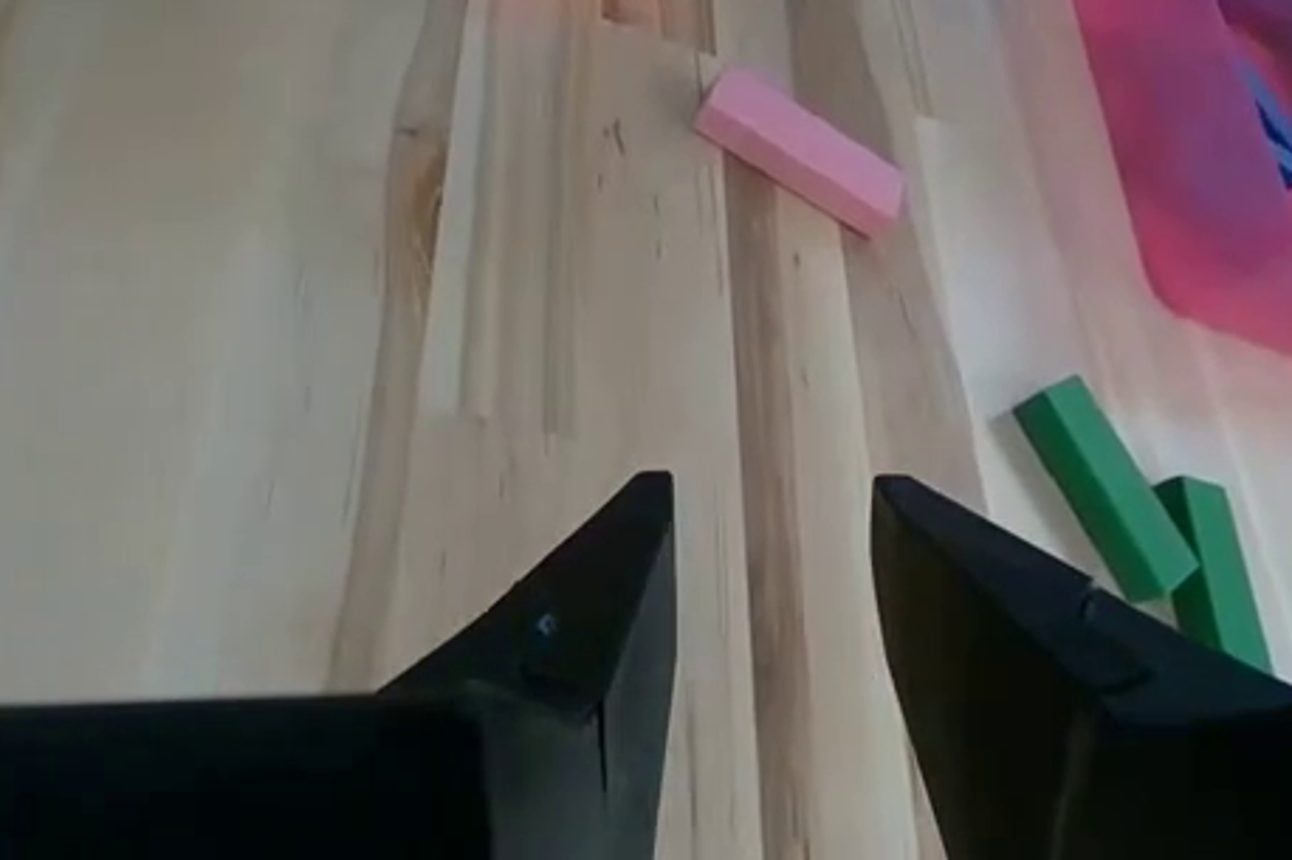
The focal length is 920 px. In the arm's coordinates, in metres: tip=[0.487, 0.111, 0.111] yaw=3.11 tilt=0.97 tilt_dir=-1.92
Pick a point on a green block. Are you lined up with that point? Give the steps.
Green block: pixel (1081, 452)
Where the gripper would land if lowered vertically: (530, 689)
Offset right in the picture ≈ 0.171 m
Offset up in the picture ≈ 0.086 m
Picture right, in the arm's axes = (cos(yaw), sin(yaw)) = (cos(3.11), sin(3.11)) = (-1.000, 0.032)
Picture up, in the arm's axes = (-sin(yaw), cos(yaw)) = (-0.032, -1.000)
Move = offset right × picture right + offset up × picture up = 0.171 × (-1.000, 0.032) + 0.086 × (-0.032, -1.000) = (-0.174, -0.081) m
Target = tip + move = (0.487, 0.111) + (-0.174, -0.081) = (0.313, 0.030) m
Length of the move = √((-0.174)² + (-0.081)²) = 0.192 m
Lined up (within 0.02 m)? 0.192 ≥ 0.02, so no
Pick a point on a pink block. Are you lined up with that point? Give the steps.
Pink block: pixel (763, 128)
Where the gripper would land if lowered vertically: (530, 689)
Offset right in the picture ≈ 0.054 m
Offset up in the picture ≈ 0.178 m
Picture right, in the arm's axes = (cos(yaw), sin(yaw)) = (cos(3.11), sin(3.11)) = (-1.000, 0.032)
Picture up, in the arm's axes = (-sin(yaw), cos(yaw)) = (-0.032, -1.000)
Move = offset right × picture right + offset up × picture up = 0.054 × (-1.000, 0.032) + 0.178 × (-0.032, -1.000) = (-0.060, -0.176) m
Target = tip + move = (0.487, 0.111) + (-0.060, -0.176) = (0.427, -0.065) m
Length of the move = √((-0.060)² + (-0.176)²) = 0.186 m
Lined up (within 0.02 m)? 0.186 ≥ 0.02, so no
